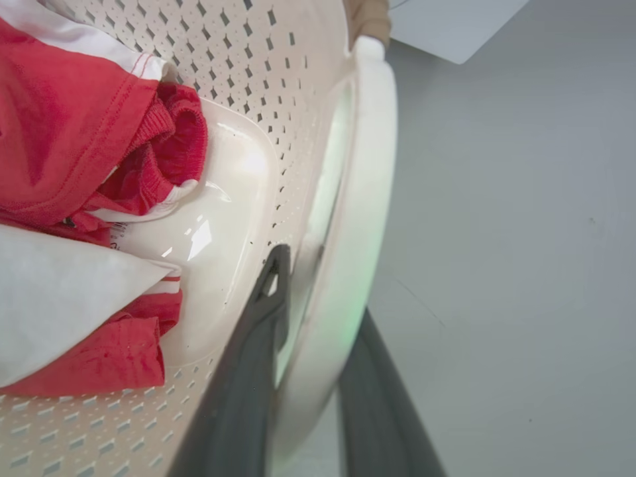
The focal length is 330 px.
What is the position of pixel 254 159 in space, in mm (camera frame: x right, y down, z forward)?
(-50, -62, 254)

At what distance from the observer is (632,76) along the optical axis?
321 mm

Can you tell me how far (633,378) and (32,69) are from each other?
516 mm

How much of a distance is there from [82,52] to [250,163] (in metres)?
0.129

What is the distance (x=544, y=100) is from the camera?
0.303 m

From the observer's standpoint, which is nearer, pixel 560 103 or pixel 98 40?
pixel 98 40

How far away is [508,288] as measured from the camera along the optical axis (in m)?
0.284

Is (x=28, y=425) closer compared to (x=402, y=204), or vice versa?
(x=28, y=425)

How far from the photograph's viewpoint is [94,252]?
18.9cm

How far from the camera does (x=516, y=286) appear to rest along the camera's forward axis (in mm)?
286

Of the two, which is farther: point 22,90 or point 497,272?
point 497,272

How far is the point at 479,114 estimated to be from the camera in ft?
0.958

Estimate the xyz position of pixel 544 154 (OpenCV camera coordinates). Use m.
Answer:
(0.202, -0.076, 0.299)

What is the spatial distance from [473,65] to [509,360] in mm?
256

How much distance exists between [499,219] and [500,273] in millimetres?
46

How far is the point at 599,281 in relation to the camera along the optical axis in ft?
0.976

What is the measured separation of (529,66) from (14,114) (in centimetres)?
39.5

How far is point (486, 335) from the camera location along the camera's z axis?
277 millimetres

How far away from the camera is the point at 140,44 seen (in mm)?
201

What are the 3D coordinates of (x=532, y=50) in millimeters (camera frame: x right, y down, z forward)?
(198, -174, 305)

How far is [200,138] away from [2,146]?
0.375 ft
